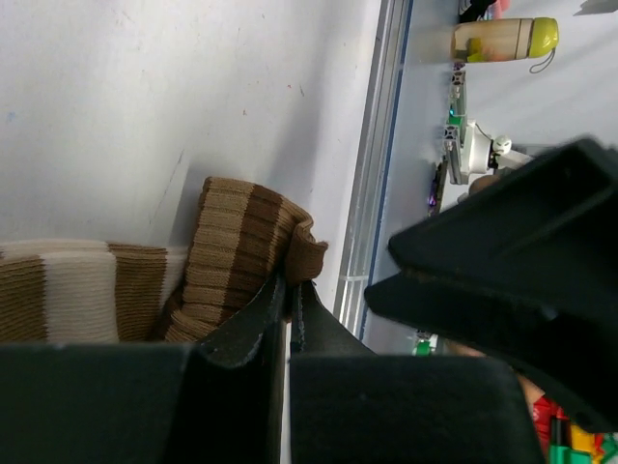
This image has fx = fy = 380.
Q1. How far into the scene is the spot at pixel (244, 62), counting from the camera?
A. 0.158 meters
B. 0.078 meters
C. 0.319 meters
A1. A

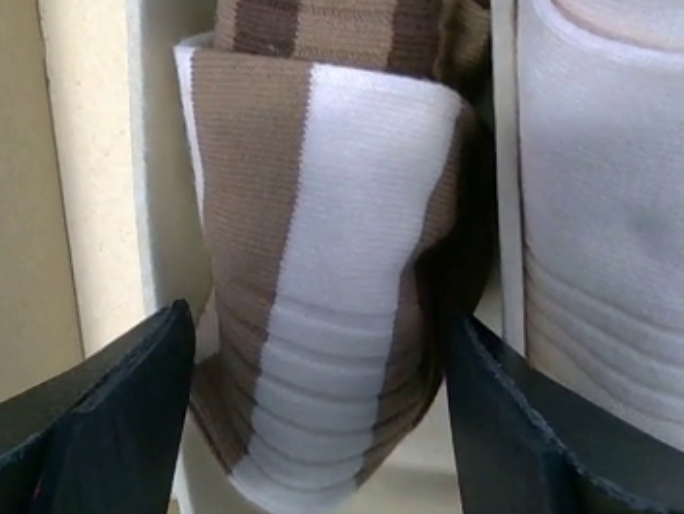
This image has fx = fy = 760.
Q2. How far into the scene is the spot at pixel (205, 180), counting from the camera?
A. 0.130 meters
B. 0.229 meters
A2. A

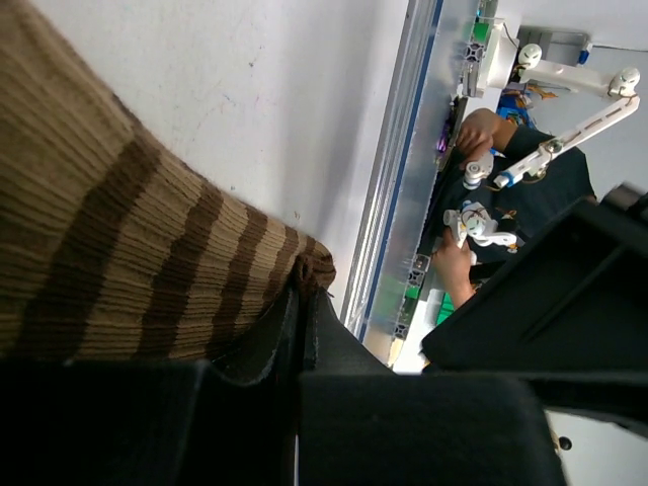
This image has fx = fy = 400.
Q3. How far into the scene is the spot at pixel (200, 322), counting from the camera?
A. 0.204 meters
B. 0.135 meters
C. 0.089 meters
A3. C

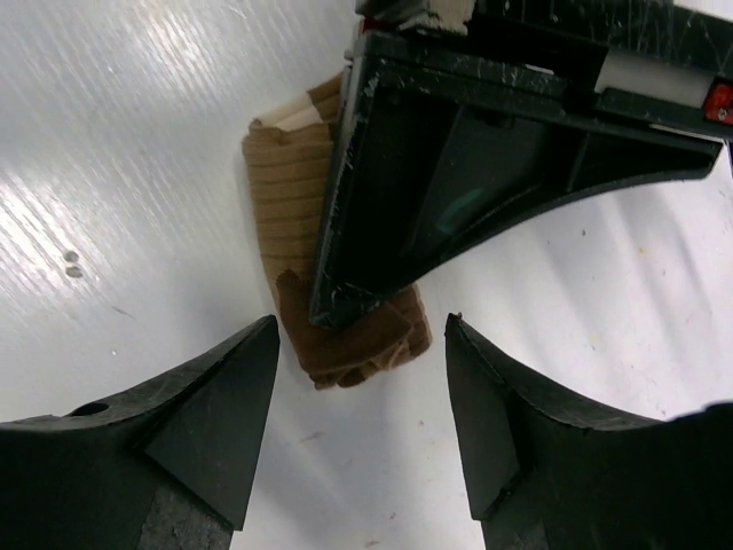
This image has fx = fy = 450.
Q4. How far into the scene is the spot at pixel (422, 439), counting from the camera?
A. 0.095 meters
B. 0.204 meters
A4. B

